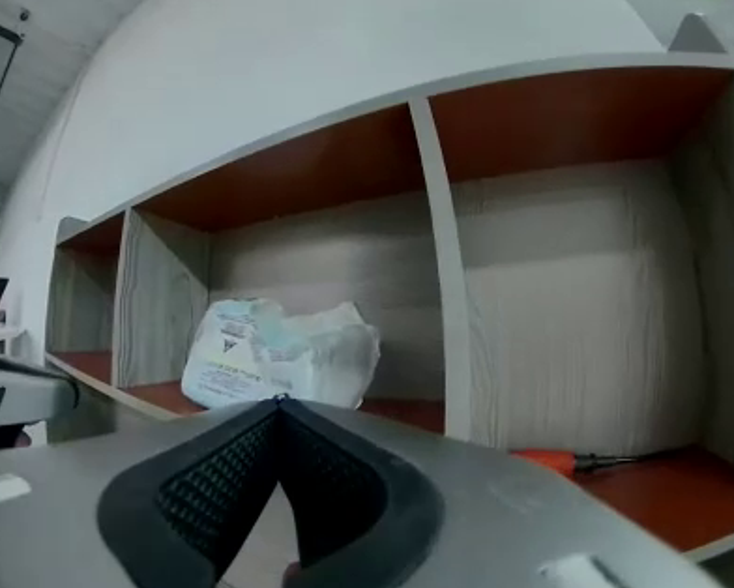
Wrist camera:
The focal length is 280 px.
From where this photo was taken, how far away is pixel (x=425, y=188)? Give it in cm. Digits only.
27.5
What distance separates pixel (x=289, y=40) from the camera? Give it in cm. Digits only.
35.1
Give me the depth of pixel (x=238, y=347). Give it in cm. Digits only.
22.0
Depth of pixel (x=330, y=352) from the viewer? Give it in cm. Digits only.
20.1
